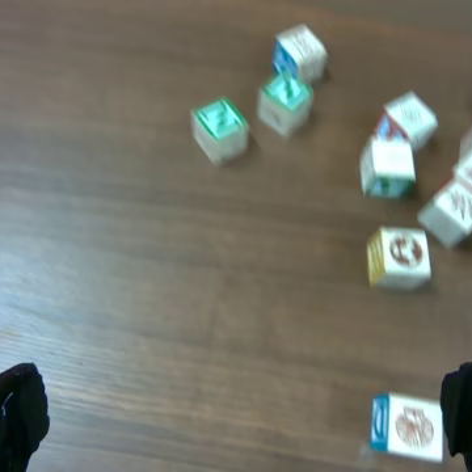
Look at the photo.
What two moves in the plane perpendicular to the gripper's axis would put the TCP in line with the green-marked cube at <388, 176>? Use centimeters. 9.7 centimeters to the right; 2.1 centimeters down
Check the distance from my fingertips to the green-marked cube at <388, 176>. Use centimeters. 23.7 centimeters
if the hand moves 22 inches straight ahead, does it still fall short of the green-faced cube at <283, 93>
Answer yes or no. No
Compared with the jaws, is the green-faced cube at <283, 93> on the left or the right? Right
